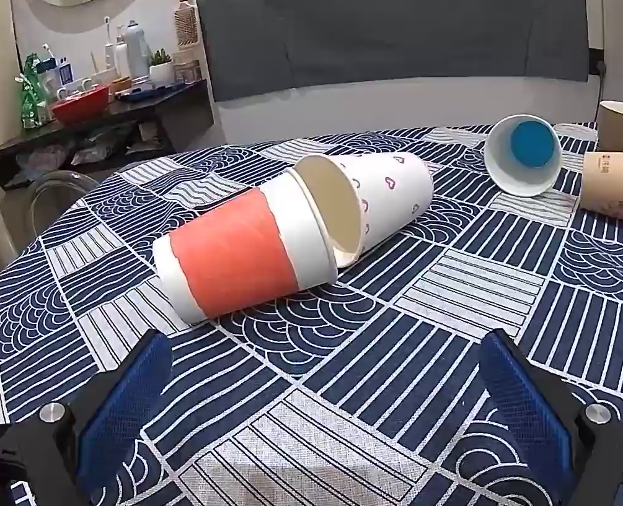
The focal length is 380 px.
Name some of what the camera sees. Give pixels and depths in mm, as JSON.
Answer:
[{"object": "bench", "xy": [449, 293], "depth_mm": 217}, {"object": "heart-print cup", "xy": [380, 200], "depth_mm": 229}, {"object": "orange-banded cup", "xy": [238, 256], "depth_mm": 193}]

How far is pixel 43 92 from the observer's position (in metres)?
0.89

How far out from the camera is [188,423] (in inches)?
6.28

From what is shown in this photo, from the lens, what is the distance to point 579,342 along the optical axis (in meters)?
0.16

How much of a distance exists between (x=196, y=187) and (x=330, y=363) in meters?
0.29

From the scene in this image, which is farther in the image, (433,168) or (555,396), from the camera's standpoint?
(433,168)

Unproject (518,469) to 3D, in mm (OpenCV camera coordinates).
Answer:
(81, 88, 118)

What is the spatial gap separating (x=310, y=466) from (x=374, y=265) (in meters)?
0.14

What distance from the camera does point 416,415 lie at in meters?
0.15

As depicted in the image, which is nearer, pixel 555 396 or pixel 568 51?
pixel 555 396

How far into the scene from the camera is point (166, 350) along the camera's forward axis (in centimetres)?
10.9

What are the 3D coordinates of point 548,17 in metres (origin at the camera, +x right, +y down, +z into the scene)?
(0.692, -0.676, 0.795)

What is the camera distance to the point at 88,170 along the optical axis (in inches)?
32.55

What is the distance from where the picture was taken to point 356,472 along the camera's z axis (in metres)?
0.13

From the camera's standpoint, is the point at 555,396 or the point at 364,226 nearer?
the point at 555,396

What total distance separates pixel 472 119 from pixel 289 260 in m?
1.00

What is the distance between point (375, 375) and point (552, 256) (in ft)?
0.52

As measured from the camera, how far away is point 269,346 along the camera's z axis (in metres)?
0.20
